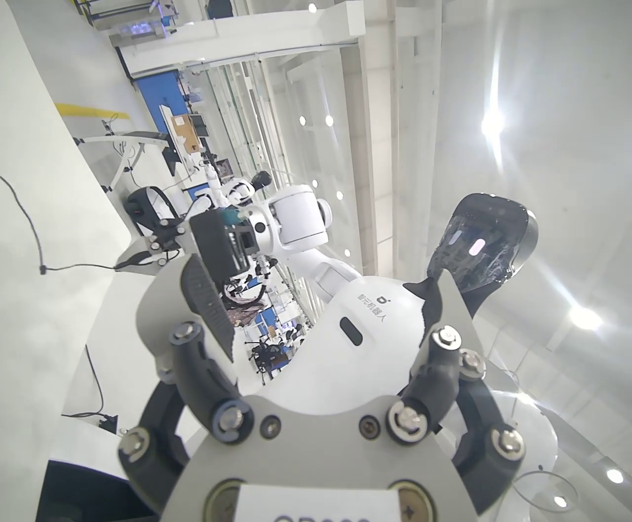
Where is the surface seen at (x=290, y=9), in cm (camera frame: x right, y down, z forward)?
(-62.1, -482.6, 422.6)

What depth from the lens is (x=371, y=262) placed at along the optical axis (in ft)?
21.264

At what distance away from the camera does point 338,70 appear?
180.44 inches

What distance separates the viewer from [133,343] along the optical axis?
5.115 ft

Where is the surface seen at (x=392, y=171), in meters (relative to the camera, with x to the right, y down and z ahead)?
(1.519, -1.927, 5.055)

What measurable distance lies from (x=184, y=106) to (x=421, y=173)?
4991 mm

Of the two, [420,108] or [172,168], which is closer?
[172,168]

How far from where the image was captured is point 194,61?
13.842ft

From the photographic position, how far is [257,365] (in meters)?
5.133

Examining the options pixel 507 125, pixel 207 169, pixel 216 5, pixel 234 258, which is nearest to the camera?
pixel 234 258

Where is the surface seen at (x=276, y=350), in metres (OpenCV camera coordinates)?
(-1.042, 2.062, 5.411)

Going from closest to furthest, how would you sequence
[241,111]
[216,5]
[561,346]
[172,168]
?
1. [172,168]
2. [561,346]
3. [216,5]
4. [241,111]

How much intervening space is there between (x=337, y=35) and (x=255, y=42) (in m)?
1.545

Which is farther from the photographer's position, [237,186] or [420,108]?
[420,108]

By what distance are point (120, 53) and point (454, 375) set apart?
6358 millimetres

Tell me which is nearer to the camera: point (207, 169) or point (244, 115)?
point (207, 169)

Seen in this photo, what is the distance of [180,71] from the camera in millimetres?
4534

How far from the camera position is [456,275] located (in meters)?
0.488

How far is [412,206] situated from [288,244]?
17.093ft

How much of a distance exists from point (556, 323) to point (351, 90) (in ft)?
17.611

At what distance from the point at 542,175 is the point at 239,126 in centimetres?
620.2

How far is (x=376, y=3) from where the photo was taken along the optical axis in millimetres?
3539

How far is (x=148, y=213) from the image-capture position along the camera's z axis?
2.231 metres
